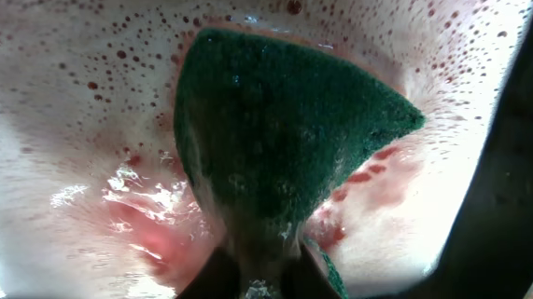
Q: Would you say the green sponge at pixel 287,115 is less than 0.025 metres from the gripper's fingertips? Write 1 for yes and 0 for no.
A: 0
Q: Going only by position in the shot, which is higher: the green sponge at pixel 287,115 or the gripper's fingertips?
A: the green sponge at pixel 287,115
